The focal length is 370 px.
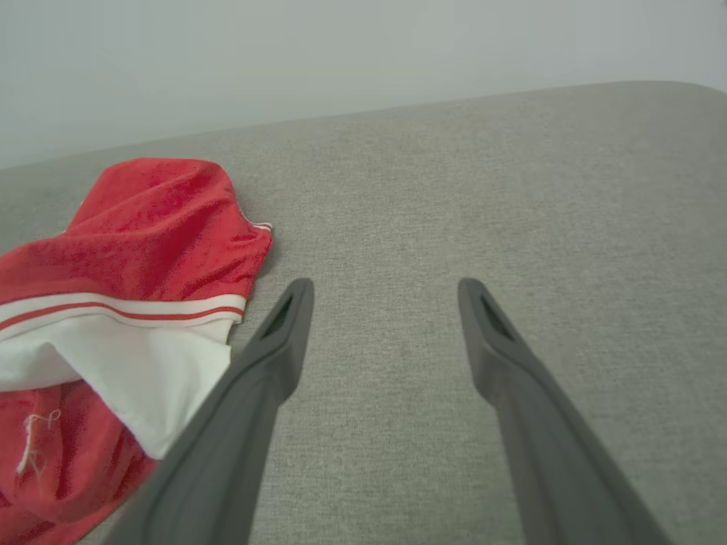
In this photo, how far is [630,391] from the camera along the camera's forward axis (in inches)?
6.81

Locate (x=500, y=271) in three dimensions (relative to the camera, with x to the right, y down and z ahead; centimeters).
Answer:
(8.4, -0.1, 22.3)

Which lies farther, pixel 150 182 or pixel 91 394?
pixel 150 182

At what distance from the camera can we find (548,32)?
1.520 ft

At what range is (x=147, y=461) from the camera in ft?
0.611

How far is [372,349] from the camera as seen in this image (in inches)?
8.08

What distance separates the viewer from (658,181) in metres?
0.254

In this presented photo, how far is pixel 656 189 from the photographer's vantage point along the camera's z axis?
249 millimetres

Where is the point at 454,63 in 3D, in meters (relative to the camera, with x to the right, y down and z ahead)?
(0.126, -0.288, 0.498)

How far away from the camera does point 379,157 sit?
32.3 centimetres

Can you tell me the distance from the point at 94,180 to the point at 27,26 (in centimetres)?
30.5

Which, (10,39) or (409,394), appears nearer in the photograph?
(409,394)

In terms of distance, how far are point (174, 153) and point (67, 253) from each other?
0.247 metres

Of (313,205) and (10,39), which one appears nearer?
(313,205)

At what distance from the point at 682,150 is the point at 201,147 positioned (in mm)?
445

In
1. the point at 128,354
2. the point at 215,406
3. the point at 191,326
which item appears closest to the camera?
the point at 215,406

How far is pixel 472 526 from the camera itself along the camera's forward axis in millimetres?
154

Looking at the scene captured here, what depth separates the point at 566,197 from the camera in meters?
0.255

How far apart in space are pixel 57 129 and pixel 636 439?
2.679ft

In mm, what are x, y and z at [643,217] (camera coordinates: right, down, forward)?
(187, -37, 235)

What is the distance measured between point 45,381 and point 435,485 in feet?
0.586

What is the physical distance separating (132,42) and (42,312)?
1.615ft

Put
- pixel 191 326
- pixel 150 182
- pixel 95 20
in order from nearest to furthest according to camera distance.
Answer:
pixel 191 326 < pixel 150 182 < pixel 95 20
